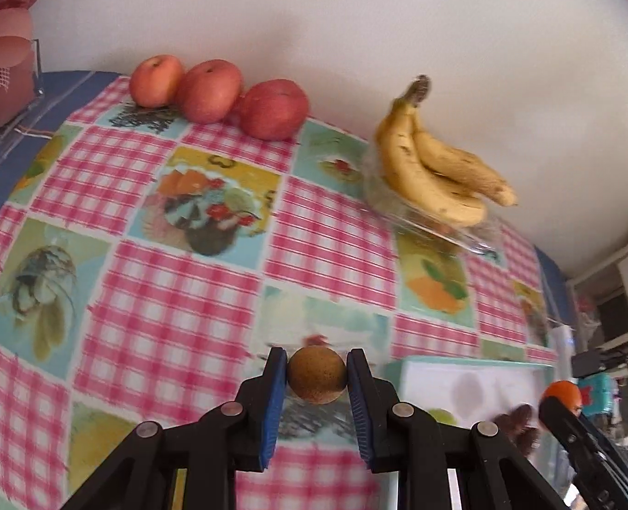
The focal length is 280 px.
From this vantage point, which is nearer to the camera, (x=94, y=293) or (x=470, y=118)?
(x=94, y=293)

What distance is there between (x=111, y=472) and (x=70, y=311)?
0.174 metres

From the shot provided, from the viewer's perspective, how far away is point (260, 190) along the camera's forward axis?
0.257 m

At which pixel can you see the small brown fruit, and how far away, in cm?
[316,373], 10.9 cm

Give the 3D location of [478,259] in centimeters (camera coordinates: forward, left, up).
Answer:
(35.2, -23.1, -0.2)

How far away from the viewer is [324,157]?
32.3 cm

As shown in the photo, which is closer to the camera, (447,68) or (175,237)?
(175,237)

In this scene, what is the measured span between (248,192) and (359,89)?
0.209m

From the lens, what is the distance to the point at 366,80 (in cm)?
30.8

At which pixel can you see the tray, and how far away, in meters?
(469,362), 0.227 meters

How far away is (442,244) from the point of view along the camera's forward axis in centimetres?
31.4

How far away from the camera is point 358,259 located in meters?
0.258

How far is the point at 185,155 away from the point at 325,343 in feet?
0.715

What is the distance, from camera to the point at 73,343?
140 millimetres

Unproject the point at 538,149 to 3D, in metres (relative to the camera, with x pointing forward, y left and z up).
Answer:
(0.319, -0.350, 0.176)

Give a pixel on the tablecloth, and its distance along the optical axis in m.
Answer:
(170, 298), 0.185 m

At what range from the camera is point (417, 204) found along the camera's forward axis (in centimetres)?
25.2

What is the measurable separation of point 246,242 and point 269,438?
0.178 m

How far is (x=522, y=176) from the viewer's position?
0.367 m

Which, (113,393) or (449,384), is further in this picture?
(449,384)
